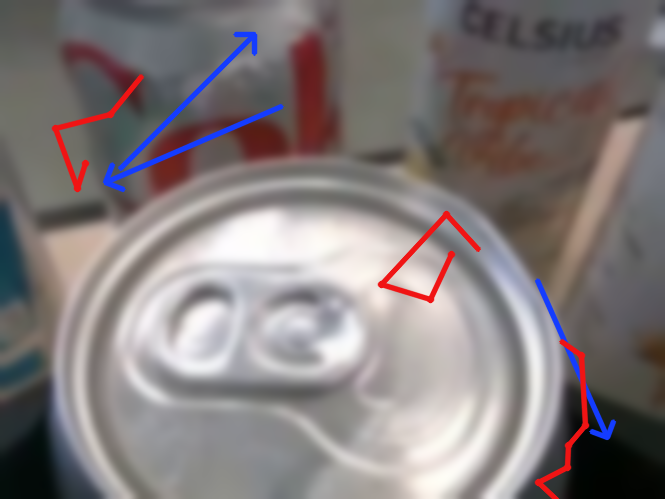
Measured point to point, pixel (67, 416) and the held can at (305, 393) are 27 mm apart.
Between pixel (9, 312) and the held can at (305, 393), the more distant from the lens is pixel (9, 312).
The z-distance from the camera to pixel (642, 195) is 119 mm.
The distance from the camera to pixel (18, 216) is 186 mm.
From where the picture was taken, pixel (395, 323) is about 85 mm away.
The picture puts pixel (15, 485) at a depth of 75 mm.
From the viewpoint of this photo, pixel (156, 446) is 73 mm away.
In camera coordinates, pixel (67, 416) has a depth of 74 mm.
